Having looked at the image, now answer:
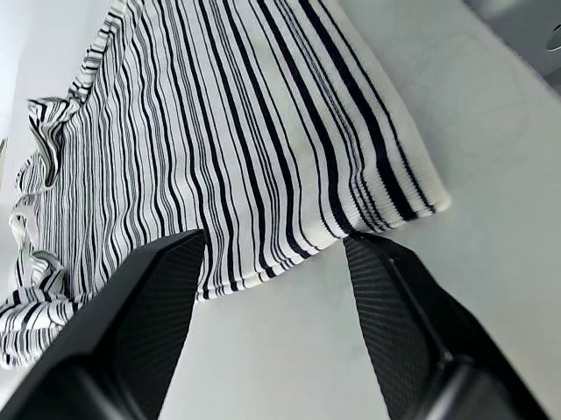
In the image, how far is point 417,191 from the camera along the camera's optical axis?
0.087 m

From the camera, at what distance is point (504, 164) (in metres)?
0.085

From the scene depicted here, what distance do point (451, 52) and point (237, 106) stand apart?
100mm

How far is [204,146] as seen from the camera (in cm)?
16.1

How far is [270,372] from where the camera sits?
0.423 feet

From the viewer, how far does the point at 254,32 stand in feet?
0.481

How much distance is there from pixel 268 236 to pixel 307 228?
0.025 meters

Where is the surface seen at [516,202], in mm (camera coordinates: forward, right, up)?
(82, 73, 7)

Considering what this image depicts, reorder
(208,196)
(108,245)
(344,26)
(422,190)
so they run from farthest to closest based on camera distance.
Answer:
(108,245) → (208,196) → (344,26) → (422,190)

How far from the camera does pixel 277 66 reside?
13.4cm

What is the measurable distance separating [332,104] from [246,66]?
6.5 cm

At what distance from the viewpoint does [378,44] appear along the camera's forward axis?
4.37 inches

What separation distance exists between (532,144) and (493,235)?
3.1cm

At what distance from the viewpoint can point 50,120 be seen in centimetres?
32.1

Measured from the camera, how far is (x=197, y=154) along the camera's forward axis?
0.536 ft

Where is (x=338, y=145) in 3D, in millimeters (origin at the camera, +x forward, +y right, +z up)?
(107, 23, 32)

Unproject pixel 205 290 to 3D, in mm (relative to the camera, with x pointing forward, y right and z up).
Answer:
(153, -44, -39)

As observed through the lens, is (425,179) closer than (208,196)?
Yes

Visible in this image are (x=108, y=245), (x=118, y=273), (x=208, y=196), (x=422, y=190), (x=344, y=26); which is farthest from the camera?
(x=108, y=245)

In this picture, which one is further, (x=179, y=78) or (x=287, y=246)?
(x=179, y=78)

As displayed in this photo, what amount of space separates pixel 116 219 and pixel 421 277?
22.3 cm

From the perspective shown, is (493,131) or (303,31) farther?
(303,31)

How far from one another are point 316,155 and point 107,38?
0.313 m
